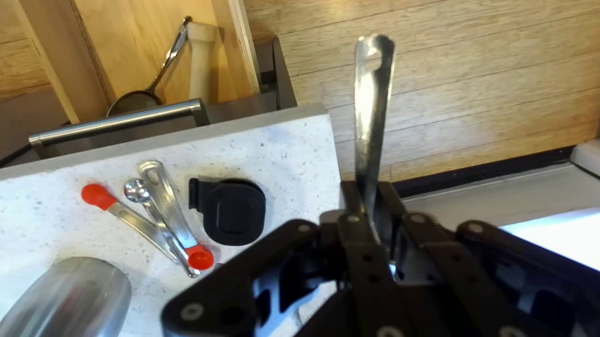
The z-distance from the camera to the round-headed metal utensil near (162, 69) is 0.528 m.
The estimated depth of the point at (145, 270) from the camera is 0.330 m.
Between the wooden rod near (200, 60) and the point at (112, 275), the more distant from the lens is the wooden rod near (200, 60).
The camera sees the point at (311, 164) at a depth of 0.297 m.
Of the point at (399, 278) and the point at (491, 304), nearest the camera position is the point at (491, 304).
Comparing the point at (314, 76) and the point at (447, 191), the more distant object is the point at (447, 191).
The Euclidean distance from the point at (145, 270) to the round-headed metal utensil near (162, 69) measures 0.326 m.
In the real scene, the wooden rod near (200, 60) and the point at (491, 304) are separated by 0.511 m, point to point.
